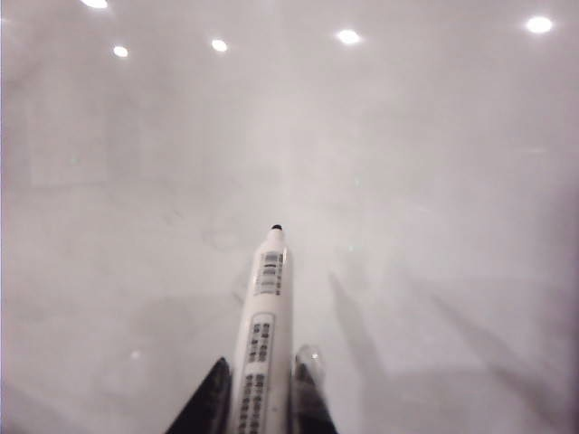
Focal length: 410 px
which is nearer, point x=410, y=321 or point x=107, y=261
Answer in a sentence.
Point x=410, y=321 is in front.
If I'm looking through this camera, how far away is point x=289, y=109 (mm)? Tell me briefly.
Roughly 252 mm.
camera to point x=493, y=216 distance pls
Give it in mm. Tell me briefly.
Around 205 mm.
